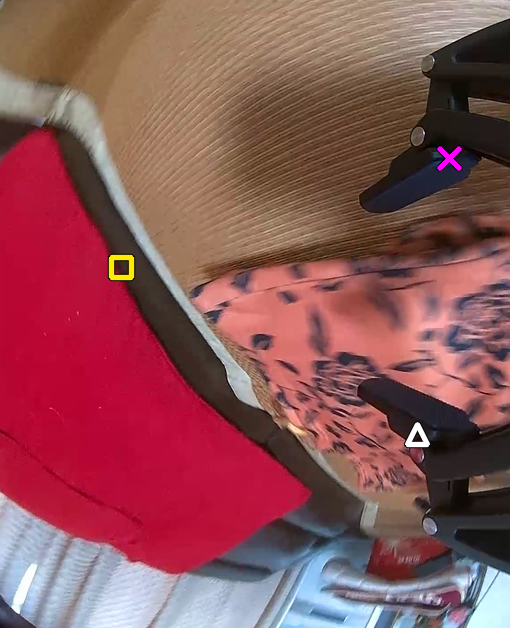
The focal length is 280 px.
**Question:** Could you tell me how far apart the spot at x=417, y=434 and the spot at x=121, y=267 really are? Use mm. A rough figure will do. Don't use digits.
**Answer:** three hundred eighty-three millimetres

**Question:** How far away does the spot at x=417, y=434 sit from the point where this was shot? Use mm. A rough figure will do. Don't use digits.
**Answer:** seventy millimetres

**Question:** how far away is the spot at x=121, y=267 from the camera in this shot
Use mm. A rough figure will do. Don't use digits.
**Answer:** three hundred fifty millimetres

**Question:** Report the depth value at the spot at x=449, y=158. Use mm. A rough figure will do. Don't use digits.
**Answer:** fifty-five millimetres

